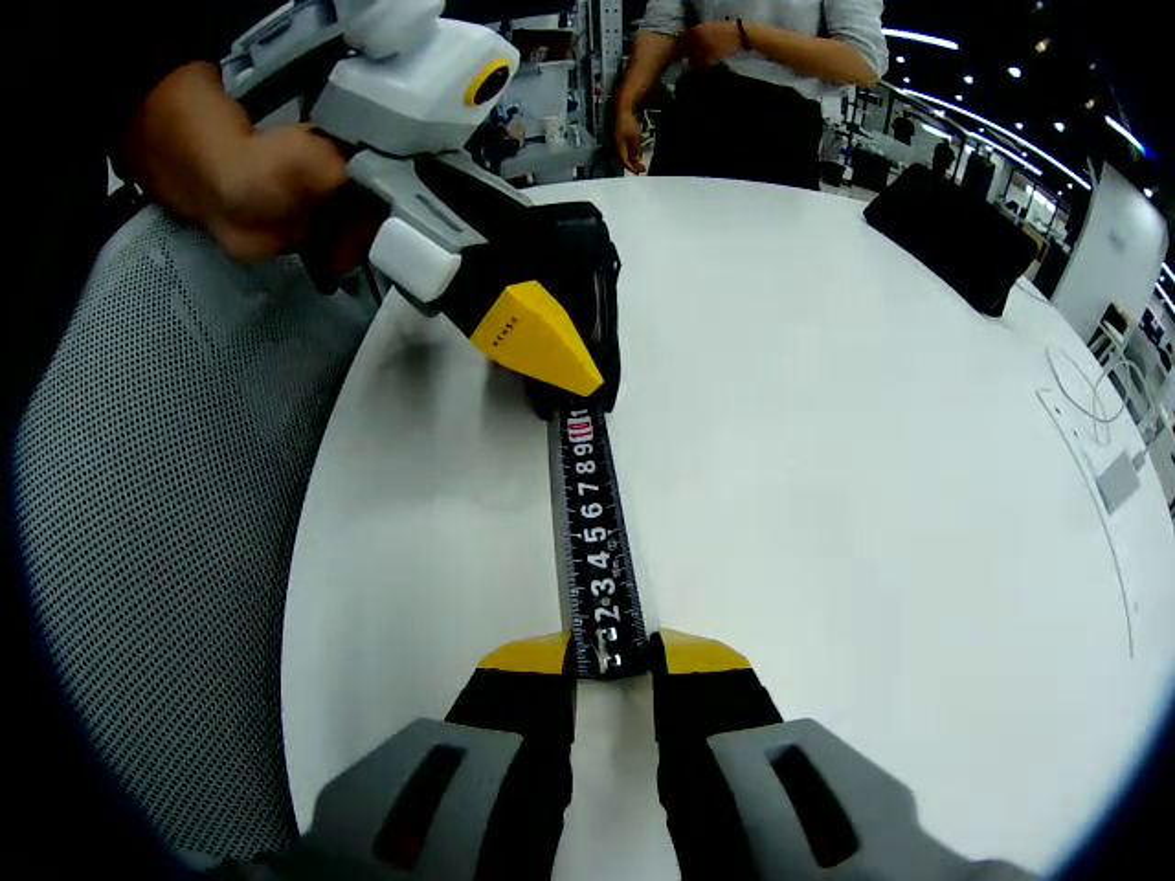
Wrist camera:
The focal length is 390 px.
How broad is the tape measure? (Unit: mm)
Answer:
25
